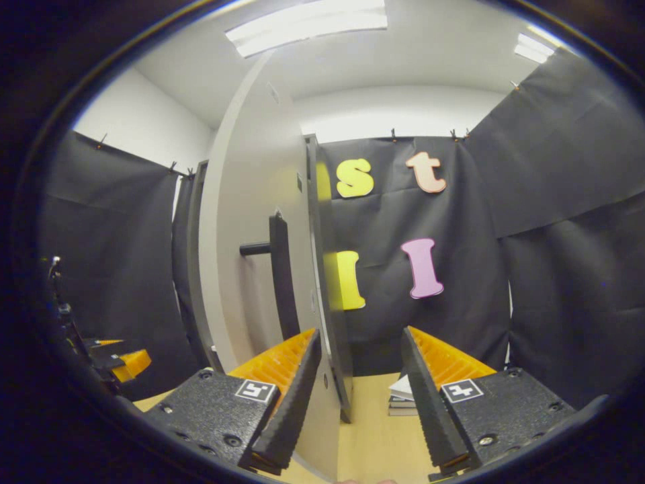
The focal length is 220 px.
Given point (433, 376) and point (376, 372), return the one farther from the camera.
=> Point (376, 372).
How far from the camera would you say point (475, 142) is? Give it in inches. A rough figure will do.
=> 15 inches.
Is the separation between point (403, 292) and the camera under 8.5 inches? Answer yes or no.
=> No.
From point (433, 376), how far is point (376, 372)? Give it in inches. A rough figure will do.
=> 16 inches.
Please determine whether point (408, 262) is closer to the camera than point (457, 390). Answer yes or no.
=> No.
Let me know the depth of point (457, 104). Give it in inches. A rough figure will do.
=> 29 inches.
